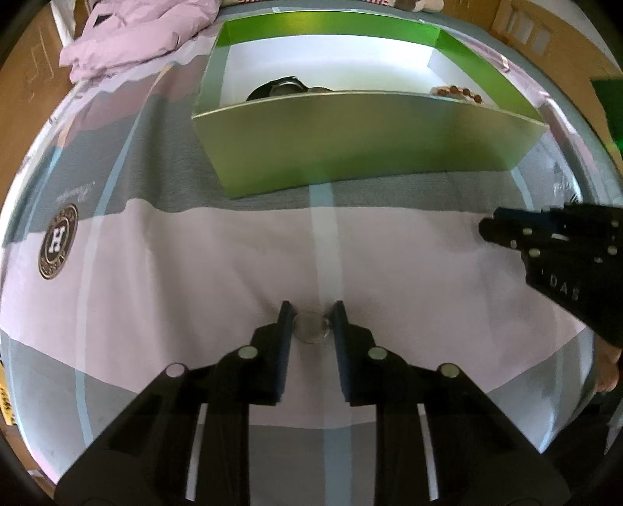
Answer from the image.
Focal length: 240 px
(1) Does the gap between the lens and the bedsheet located at 194,272 exceed 8.8 cm? Format: JSON
Solution: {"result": true}
(2) Depth reading at the spot at 505,340 in centimetres? Format: JSON
Solution: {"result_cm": 12}
(3) How far does the spot at 421,87 lie from the point of view of this shot in centimetres? Format: JSON
Solution: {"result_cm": 22}
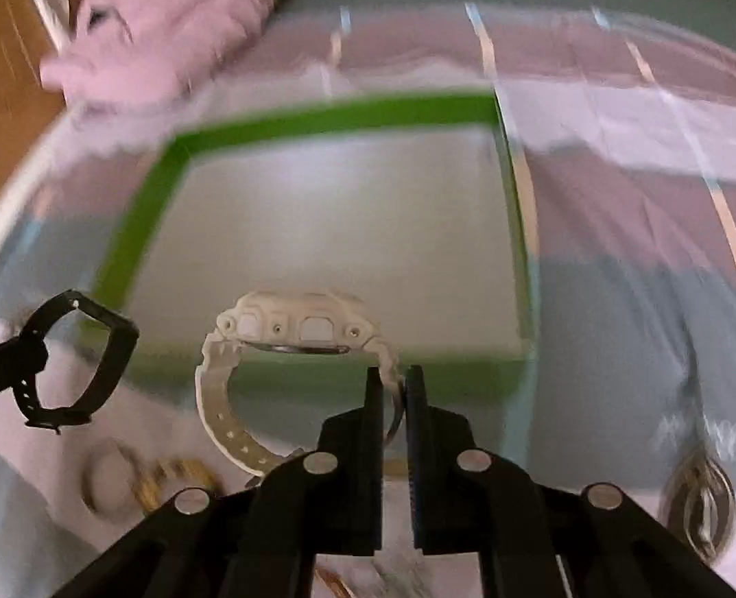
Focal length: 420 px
(4) Does the gap between the lens and the bedspread located at 712,252 exceed 15 cm? Format: JSON
Solution: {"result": true}
(5) Depth reading at the spot at 512,476 in centimetres? Format: JSON
Solution: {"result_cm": 7}
(6) How far does the spot at 280,440 lie from the point of view of this shot in centimetres? Format: JSON
Solution: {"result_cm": 25}
